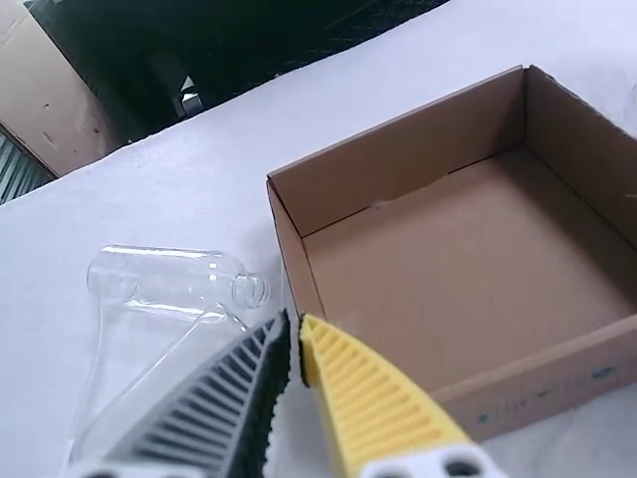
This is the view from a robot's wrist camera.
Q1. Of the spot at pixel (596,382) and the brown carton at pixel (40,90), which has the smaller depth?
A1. The spot at pixel (596,382).

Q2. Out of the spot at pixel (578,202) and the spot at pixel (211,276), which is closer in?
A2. The spot at pixel (578,202).

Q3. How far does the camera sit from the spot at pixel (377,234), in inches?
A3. About 10.2 in.

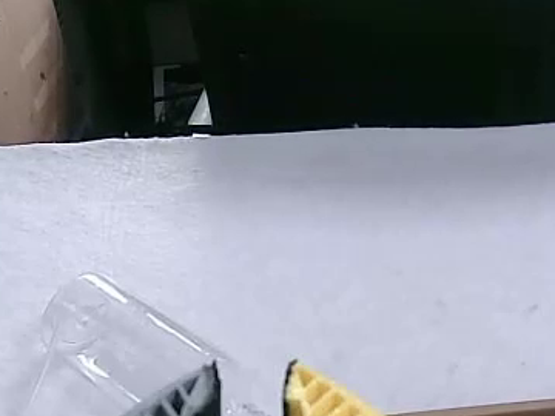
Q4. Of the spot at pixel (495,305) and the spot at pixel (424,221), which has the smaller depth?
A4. The spot at pixel (495,305).

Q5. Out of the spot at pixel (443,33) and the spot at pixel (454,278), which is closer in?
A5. The spot at pixel (454,278).

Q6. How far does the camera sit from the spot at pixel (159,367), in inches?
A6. About 11.9 in.

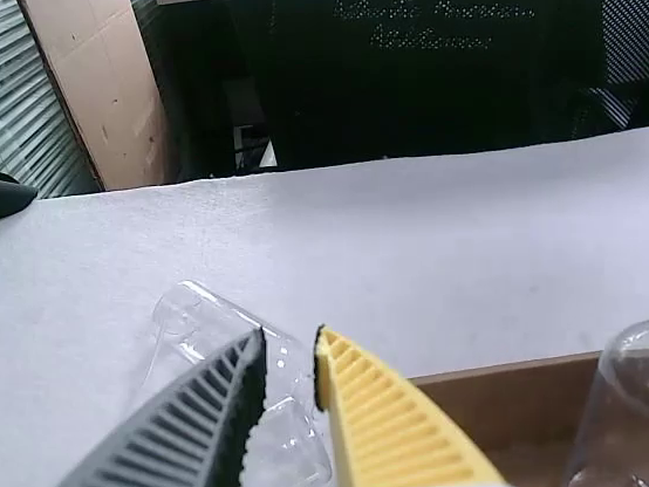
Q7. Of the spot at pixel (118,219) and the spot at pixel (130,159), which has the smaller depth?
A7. The spot at pixel (118,219).

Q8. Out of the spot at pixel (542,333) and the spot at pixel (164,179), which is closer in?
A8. The spot at pixel (542,333).

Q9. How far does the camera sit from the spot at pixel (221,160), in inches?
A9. About 61.1 in.

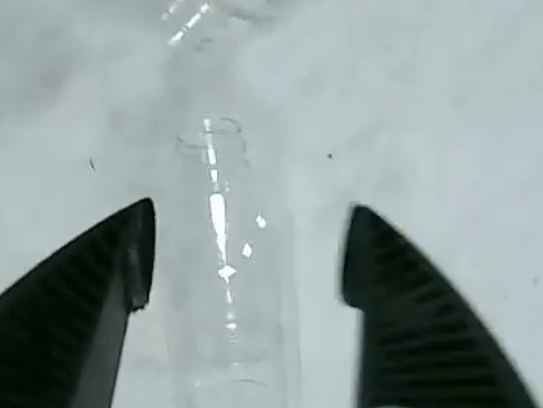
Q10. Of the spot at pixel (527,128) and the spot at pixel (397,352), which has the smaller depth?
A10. The spot at pixel (397,352).

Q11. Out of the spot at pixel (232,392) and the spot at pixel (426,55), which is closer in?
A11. The spot at pixel (426,55).

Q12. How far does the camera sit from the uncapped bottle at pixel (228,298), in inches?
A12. About 9.1 in.

